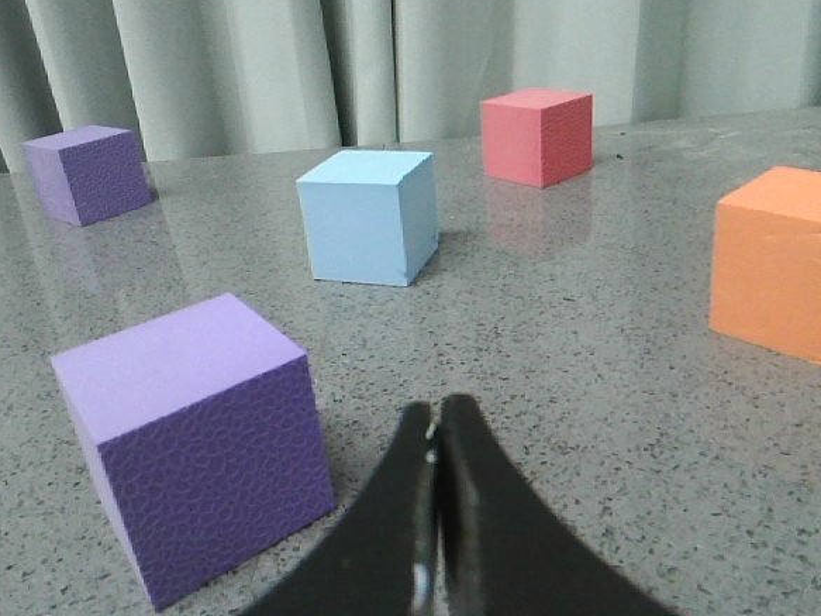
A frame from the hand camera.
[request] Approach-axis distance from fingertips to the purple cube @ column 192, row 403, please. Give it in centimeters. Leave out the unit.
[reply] 6.6
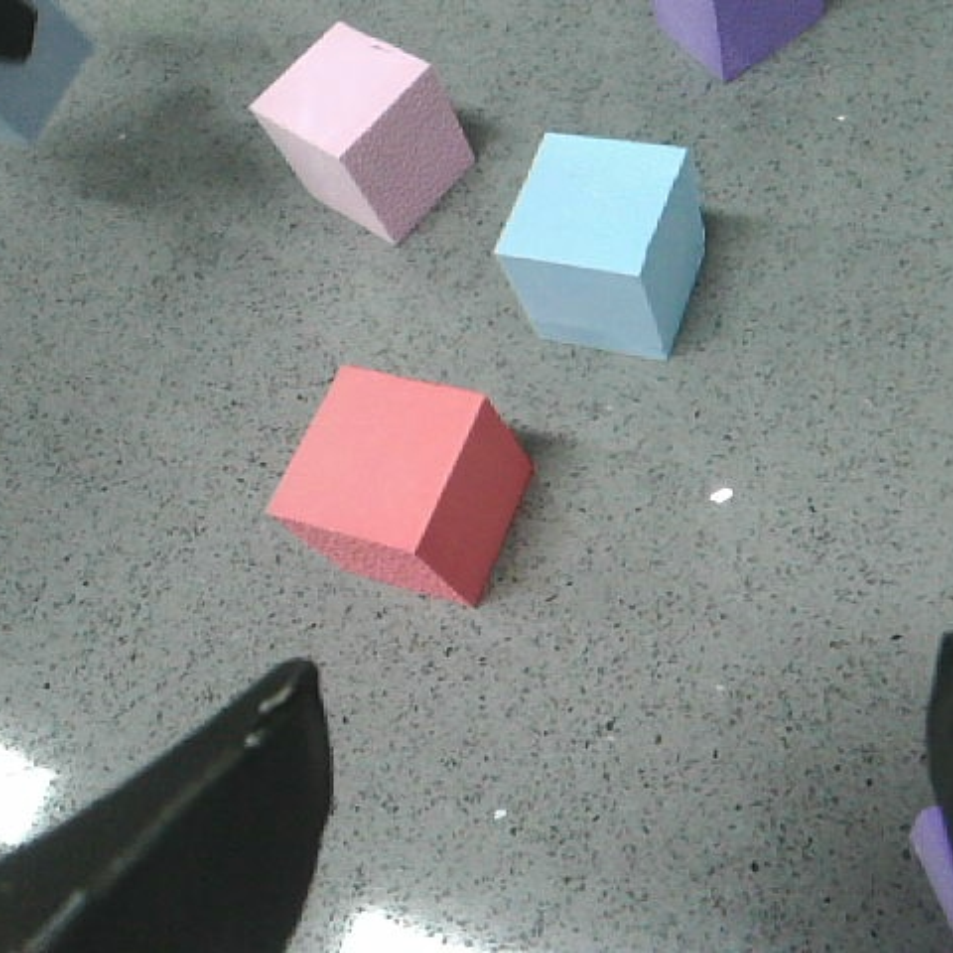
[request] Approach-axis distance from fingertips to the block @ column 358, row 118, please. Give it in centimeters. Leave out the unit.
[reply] 34.3
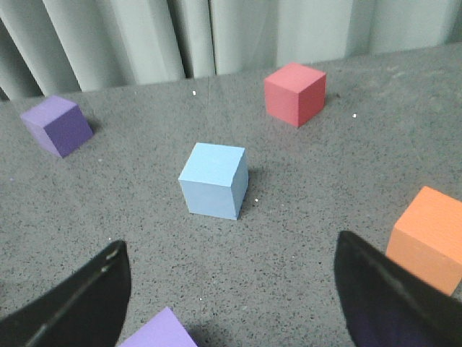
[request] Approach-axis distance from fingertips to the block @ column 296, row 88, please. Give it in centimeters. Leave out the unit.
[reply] 38.4
